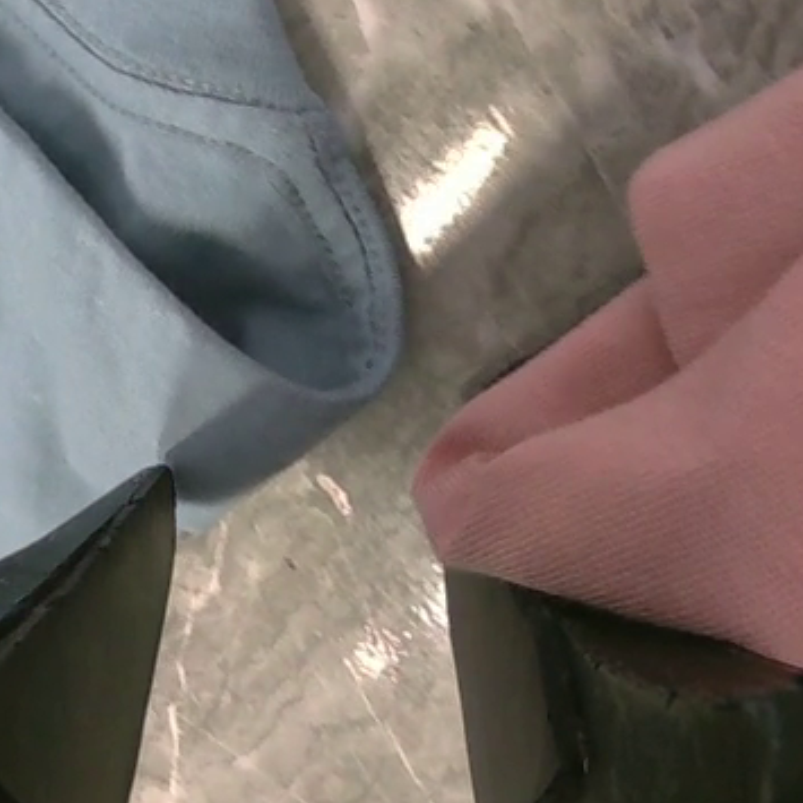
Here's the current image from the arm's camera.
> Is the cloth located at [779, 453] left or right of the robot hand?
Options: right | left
right
